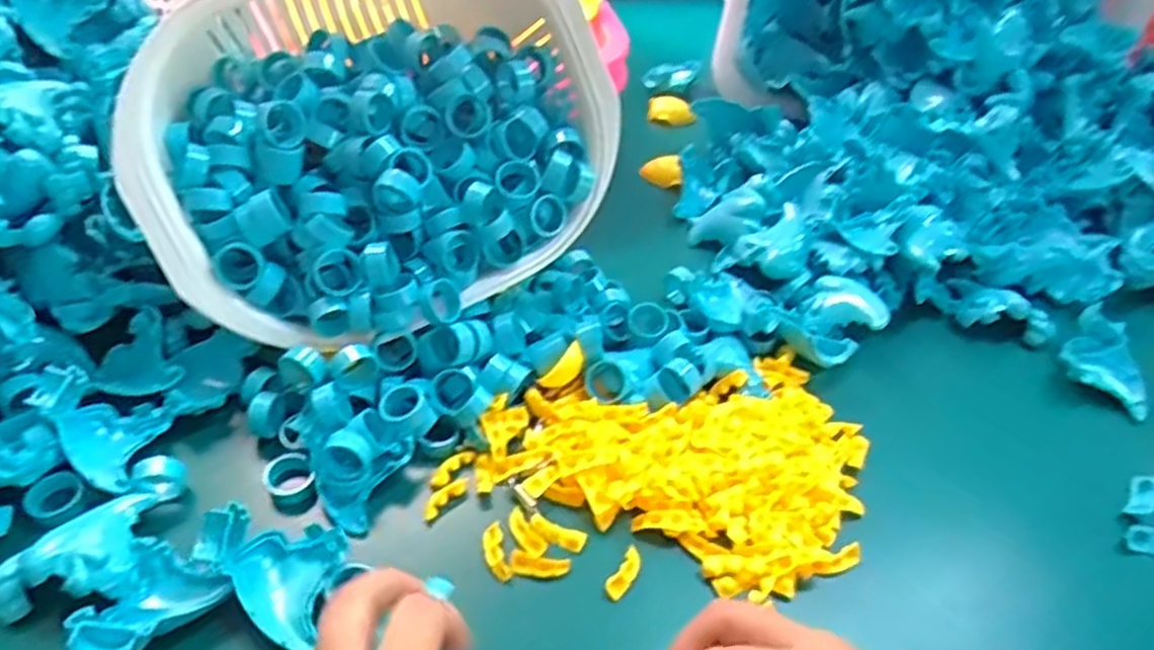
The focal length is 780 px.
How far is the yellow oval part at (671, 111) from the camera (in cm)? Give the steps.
Edge pixels: (646, 114), (695, 117)
Actual size ≈ 4.6 cm
Size in the image = √((695 - 646)² + (117 - 114)²) = 49 px
Depth = focal length × actual size / size in the image = 780 × 4.6 / 49 = 73.2 cm
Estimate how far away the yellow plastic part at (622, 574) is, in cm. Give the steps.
Edge pixels: (639, 552), (608, 598)
Actual size ≈ 2.9 cm
Size in the image = √((639 - 608)² + (598 - 552)²) = 55 px
Depth = focal length × actual size / size in the image = 780 × 2.9 / 55 = 41.1 cm
